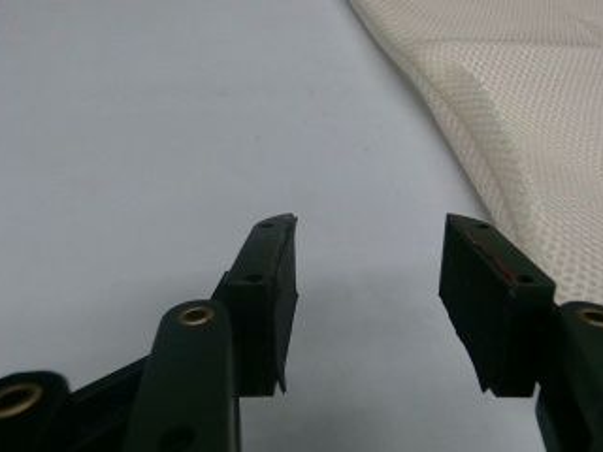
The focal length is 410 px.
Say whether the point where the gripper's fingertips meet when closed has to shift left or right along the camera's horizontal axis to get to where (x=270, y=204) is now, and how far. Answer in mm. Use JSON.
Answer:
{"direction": "left", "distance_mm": 30}

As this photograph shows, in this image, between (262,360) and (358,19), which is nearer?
(262,360)

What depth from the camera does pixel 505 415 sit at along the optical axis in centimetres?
12.8

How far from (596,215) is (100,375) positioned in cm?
21.1

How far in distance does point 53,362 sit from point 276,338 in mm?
93

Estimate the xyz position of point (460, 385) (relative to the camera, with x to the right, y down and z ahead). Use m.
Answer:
(0.054, 0.053, 0.133)

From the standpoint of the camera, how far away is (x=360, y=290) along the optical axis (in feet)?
0.499

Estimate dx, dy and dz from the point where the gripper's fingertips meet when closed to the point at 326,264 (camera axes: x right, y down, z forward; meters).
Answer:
(-0.008, 0.007, 0.046)

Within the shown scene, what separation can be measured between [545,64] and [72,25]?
10.76 inches

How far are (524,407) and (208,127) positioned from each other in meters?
0.174

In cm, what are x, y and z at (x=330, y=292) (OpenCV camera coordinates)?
(1.1, 2.5, 15.1)

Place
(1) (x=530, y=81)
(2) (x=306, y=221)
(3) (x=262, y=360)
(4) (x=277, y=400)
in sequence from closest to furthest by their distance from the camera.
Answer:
(3) (x=262, y=360) → (4) (x=277, y=400) → (2) (x=306, y=221) → (1) (x=530, y=81)

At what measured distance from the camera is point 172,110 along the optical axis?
8.06 inches

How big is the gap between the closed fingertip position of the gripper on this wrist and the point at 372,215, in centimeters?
6.4

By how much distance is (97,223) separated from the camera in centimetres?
16.3

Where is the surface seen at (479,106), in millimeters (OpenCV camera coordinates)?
(86, -58, 192)

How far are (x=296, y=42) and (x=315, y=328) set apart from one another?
183mm

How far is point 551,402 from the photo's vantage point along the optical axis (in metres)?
0.067

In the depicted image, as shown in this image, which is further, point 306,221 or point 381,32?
point 381,32

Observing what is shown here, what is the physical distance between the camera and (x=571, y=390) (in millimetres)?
60

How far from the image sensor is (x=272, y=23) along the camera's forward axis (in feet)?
0.858

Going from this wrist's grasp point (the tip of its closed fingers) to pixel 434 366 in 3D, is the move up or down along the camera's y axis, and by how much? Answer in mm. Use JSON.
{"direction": "down", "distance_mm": 41}

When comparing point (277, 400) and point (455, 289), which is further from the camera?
point (277, 400)

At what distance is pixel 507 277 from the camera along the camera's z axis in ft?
0.239

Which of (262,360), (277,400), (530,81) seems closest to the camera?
(262,360)

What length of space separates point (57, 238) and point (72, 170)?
0.115 feet

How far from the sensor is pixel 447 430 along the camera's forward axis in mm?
125
